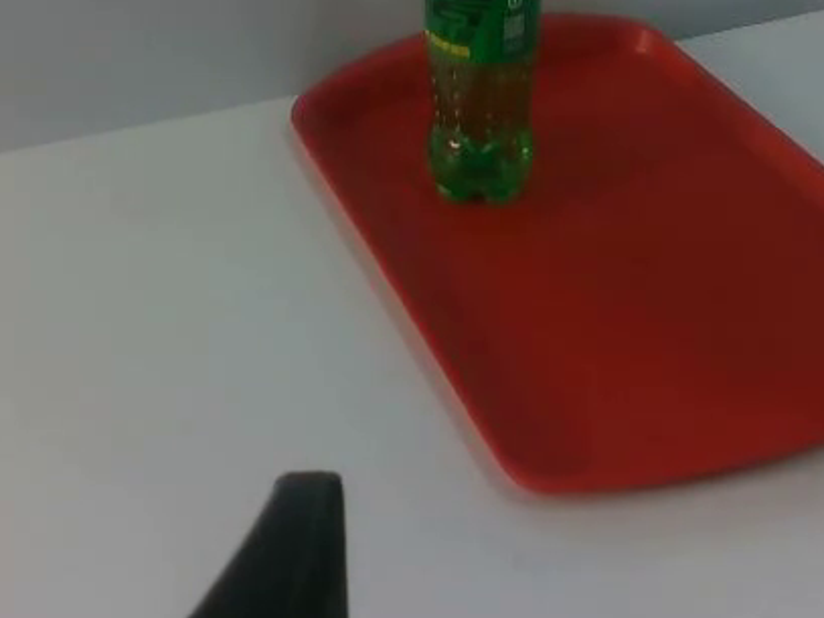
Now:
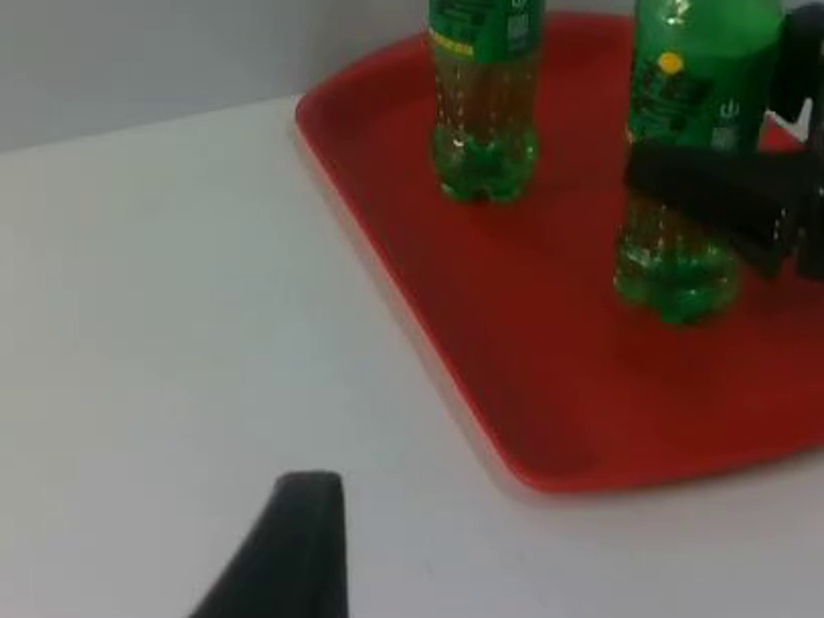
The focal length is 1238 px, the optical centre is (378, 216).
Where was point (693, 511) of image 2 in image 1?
[690, 513]
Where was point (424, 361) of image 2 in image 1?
[421, 363]
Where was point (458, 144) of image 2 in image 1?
[454, 146]
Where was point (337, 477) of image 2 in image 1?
[336, 476]
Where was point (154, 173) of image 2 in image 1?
[151, 174]
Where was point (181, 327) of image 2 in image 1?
[177, 329]
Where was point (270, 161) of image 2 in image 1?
[266, 162]
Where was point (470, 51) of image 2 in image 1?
[466, 52]
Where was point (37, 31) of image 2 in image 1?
[33, 32]
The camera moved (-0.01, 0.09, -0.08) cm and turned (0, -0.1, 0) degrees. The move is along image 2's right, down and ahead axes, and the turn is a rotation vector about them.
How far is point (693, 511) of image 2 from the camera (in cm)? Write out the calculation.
In image 1: (690, 513)
Lens distortion: small
Without the rotation = (690, 513) rotated by (0, 0.1, 0) degrees = (692, 513)
Parallax in y = 513 - 511 = 2 px, too small to triangulate
Depth ~ 51.4 cm
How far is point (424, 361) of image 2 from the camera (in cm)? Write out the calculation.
In image 1: (421, 363)
Lens distortion: small
Without the rotation = (421, 363) rotated by (0, 0.1, 0) degrees = (423, 363)
Parallax in y = 363 - 361 = 2 px, too small to triangulate
Depth ~ 58.7 cm
